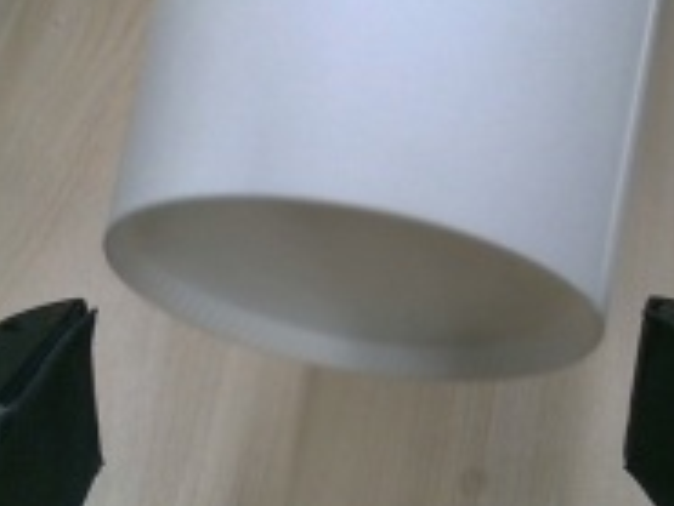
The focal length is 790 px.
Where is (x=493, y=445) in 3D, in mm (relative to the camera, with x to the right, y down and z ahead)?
(35, 43, 176)

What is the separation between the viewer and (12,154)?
0.645ft

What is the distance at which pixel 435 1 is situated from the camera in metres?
0.07

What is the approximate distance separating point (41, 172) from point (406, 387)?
104mm

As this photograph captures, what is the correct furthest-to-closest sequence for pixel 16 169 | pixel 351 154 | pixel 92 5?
pixel 92 5 → pixel 16 169 → pixel 351 154

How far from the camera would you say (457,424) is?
0.18 meters

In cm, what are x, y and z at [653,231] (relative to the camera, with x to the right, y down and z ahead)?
(8.0, -0.5, 20.6)

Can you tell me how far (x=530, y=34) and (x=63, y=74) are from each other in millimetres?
163

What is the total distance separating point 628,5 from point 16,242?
149 mm

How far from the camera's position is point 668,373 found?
0.09 metres

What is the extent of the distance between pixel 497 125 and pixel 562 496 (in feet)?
0.41

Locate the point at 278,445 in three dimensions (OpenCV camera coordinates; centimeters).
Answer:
(-1.3, 4.3, 17.1)

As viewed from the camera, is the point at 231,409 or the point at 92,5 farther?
the point at 92,5

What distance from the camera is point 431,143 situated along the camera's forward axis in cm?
7.2

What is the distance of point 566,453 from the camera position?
178mm

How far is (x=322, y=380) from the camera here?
0.18 meters

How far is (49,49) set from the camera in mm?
212

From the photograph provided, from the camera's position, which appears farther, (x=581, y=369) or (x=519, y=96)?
(x=581, y=369)

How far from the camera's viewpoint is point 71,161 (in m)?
0.20

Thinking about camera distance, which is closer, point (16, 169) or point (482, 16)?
point (482, 16)

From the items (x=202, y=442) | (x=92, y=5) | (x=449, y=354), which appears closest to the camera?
(x=449, y=354)

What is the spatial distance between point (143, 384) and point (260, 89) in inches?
4.54
